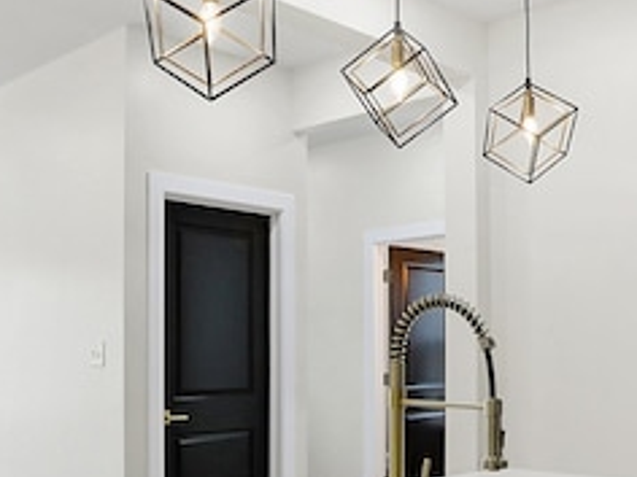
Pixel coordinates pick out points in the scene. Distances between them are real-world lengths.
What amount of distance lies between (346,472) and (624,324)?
2662 mm

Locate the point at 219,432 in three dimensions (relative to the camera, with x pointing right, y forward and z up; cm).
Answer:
(-51, 455, -100)

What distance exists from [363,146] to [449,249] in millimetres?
1829

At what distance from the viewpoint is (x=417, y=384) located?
19.8 ft

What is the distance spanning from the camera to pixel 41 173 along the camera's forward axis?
480cm

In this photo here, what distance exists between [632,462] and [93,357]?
2.47 m

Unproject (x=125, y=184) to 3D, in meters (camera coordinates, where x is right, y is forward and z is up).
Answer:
(-0.89, 4.19, 0.24)

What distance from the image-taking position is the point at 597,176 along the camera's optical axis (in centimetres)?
399

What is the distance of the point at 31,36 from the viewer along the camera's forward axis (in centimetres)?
446

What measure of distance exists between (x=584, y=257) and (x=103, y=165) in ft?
7.33

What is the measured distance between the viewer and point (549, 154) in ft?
13.4

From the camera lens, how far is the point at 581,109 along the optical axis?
4071mm

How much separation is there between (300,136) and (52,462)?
2.21 meters

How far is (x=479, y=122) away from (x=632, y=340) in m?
1.23

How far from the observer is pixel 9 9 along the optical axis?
4.12m

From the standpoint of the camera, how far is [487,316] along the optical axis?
14.0 ft

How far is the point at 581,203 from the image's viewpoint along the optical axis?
403cm

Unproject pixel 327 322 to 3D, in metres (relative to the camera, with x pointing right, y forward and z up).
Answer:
(0.06, 6.11, -0.58)
